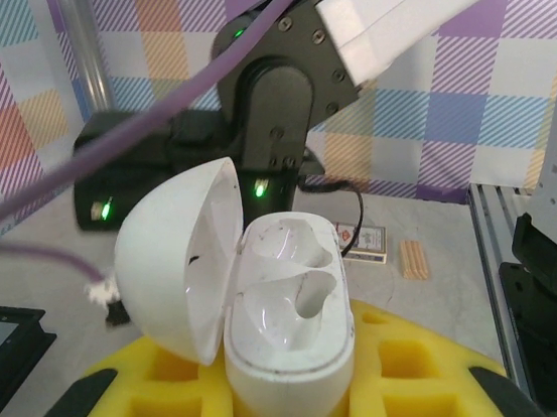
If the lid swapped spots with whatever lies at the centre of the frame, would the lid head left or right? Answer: right
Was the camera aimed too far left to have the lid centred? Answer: no
